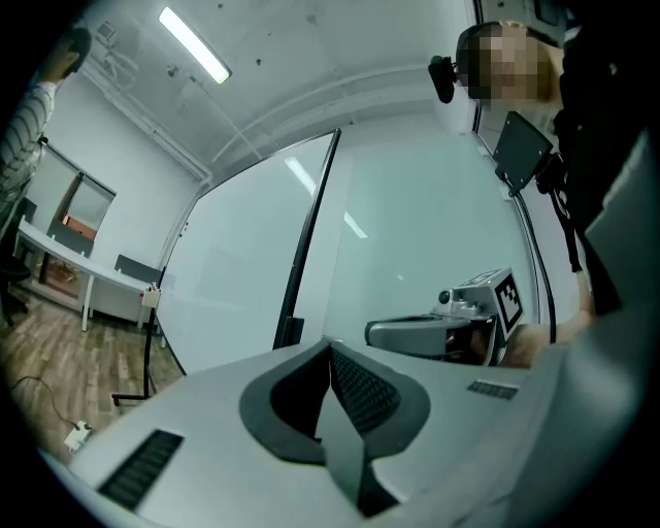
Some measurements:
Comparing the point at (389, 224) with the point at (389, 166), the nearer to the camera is the point at (389, 224).
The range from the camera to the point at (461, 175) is 740 millimeters.
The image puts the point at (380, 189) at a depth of 987 millimeters.
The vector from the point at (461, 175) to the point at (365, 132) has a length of 1241 millimeters.
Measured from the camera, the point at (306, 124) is 1688 millimeters away.
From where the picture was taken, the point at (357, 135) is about 1482 millimeters away.
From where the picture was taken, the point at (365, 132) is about 1445 millimeters away.
